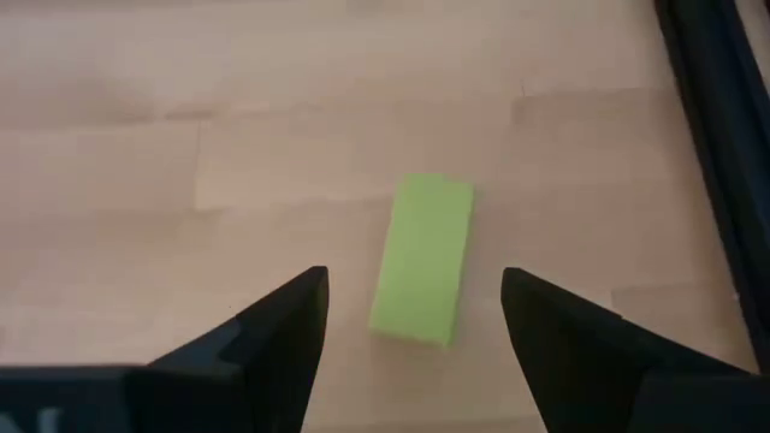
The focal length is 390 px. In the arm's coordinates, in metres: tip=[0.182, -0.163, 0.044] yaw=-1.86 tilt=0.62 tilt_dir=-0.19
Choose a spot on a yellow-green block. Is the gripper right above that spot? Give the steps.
Yellow-green block: pixel (421, 271)
Where the gripper would land: (419, 286)
Offset right in the image ≈ 0.000 m
Offset up in the image ≈ 0.005 m
Image right, in the arm's axes = (cos(yaw), sin(yaw)) = (cos(-1.86), sin(-1.86)) = (-0.285, -0.958)
Image up, in the arm's axes = (-sin(yaw), cos(yaw)) = (0.958, -0.285)
Move = offset right × image right + offset up × image up = 0.000 × (-0.285, -0.958) + 0.005 × (0.958, -0.285) = (0.005, -0.001) m
Goal = tip + move = (0.182, -0.163) + (0.005, -0.001) = (0.187, -0.164) m
Distance to move = √(0.005² + (-0.001)²) = 0.005 m
Lined up (within 0.02 m)? 0.005 < 0.02, so yes
